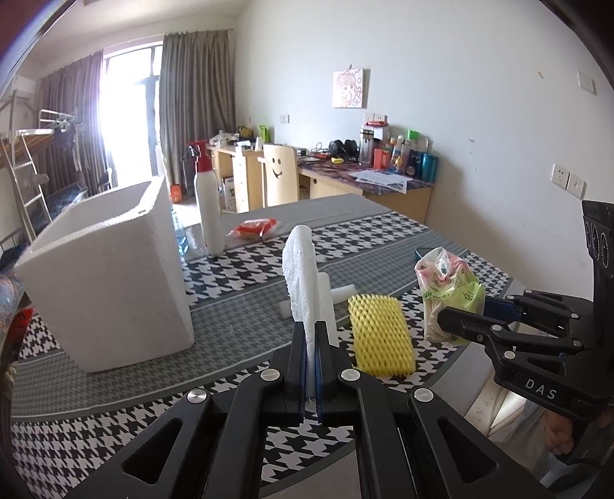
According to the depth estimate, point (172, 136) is 2680 millimetres from the camera.
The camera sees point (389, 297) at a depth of 298 millimetres.
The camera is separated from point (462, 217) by 1006 millimetres.
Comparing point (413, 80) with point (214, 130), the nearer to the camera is point (413, 80).
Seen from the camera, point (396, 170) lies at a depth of 1104 millimetres.
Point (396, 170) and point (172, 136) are 3258 millimetres apart.
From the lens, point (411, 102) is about 975 millimetres away.
